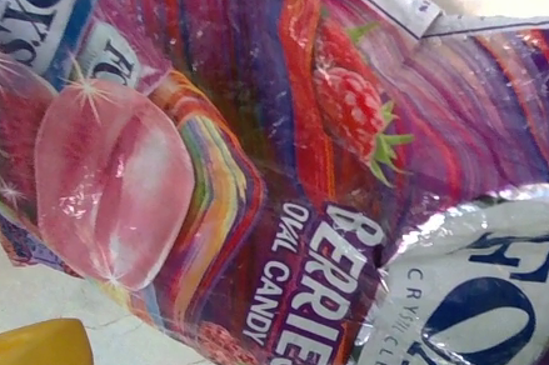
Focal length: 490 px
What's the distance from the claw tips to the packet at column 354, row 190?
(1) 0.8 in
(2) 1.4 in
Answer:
2
